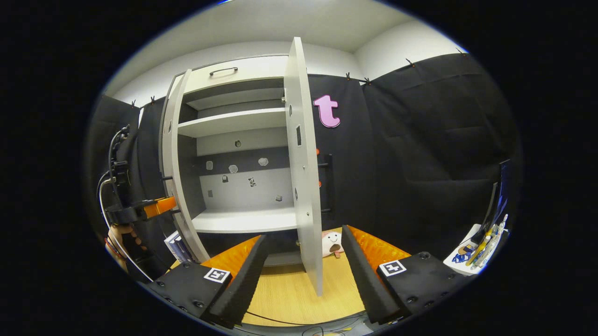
Looking through the camera, the small white toy at (x=332, y=242) is about 64.3cm away.
From where the picture was taken, the white shoe cabinet at (x=233, y=70) is about 37.1cm away.
The depth of pixel (x=356, y=197) is 101.7cm.
From where the picture was taken, pixel (x=398, y=78) is about 71.6cm away.
The image puts pixel (x=195, y=109) at a depth of 55.9cm.
Pixel (x=212, y=166) has a depth from the camera of 66.6cm.
Measured from the camera, the closer of pixel (x=220, y=81) and pixel (x=204, y=183) is pixel (x=220, y=81).
The distance from the small white toy at (x=332, y=242) to the white shoe cabinet at (x=233, y=70) is 93.5cm.
